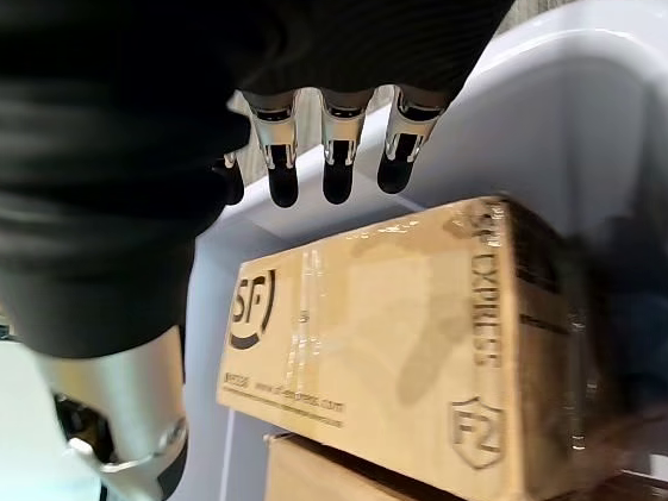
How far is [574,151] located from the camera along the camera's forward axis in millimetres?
167

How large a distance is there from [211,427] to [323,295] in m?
0.20

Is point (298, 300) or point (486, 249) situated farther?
point (298, 300)

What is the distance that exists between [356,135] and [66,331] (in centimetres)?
10.9

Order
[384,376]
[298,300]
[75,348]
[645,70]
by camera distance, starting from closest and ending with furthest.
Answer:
[75,348], [645,70], [384,376], [298,300]

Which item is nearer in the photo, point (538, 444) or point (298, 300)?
point (538, 444)

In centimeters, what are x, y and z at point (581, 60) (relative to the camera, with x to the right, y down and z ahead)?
(8.4, -6.5, 13.2)

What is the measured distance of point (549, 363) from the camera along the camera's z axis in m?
0.20

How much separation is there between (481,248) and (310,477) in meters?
0.21

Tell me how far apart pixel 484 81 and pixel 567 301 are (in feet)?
0.50

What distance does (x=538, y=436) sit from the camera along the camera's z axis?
0.584ft

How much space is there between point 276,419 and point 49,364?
243mm

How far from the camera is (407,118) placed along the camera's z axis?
4.68 inches

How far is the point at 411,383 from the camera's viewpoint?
20.6cm

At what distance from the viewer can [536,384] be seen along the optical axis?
0.18 meters

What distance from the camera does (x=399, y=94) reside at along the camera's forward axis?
0.11 metres

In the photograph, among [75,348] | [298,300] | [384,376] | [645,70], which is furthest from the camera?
[298,300]

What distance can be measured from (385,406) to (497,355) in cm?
7.1

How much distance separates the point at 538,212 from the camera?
21.0 cm

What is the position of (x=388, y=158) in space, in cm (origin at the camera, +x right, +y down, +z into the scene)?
(2.0, -3.4, 14.0)

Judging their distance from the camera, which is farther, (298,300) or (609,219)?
(298,300)

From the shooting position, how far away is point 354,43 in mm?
69

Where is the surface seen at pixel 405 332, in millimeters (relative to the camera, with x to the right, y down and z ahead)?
(41, 47, 215)
